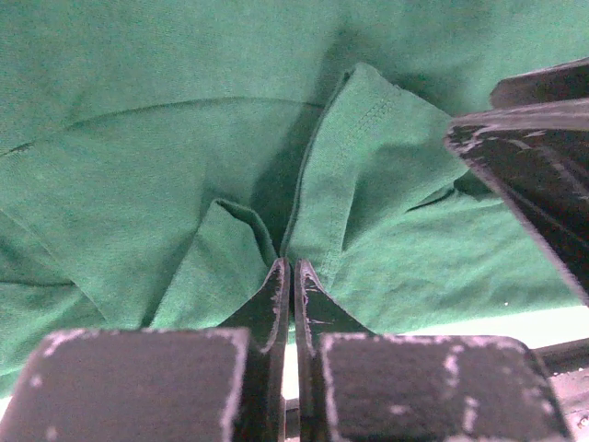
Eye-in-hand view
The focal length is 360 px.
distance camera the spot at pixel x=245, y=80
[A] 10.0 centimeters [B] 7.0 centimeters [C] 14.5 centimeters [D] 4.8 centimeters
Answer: C
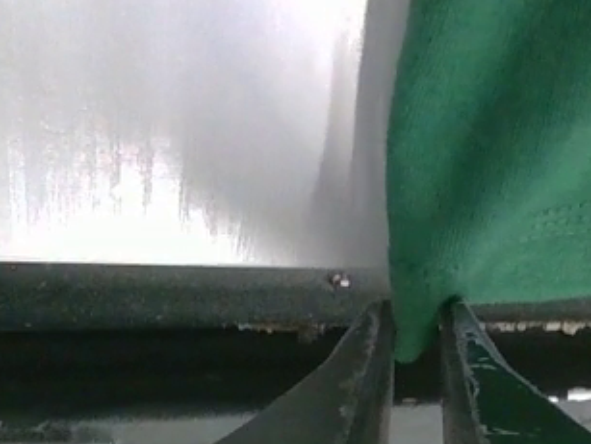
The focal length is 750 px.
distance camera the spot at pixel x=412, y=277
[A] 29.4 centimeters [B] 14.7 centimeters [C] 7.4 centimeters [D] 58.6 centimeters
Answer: B
